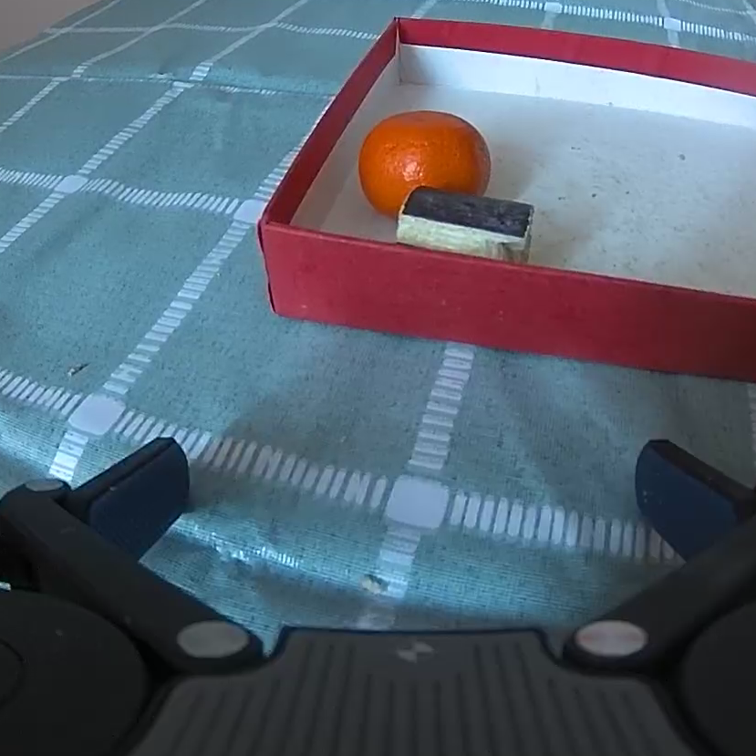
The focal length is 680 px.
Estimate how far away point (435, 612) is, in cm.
13.1
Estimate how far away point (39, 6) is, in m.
0.797
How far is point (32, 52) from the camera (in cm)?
40.5
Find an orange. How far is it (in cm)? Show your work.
Position in the image: (423, 148)
Endpoints: (359, 174), (485, 142)
Apparent size = sqrt((485 - 359)**2 + (174 - 142)**2) = 130 px
True size ~ 4.2 cm
Distance from the camera = focal length * true size / apparent size = 680 * 4.2 / 130 = 22.0 cm
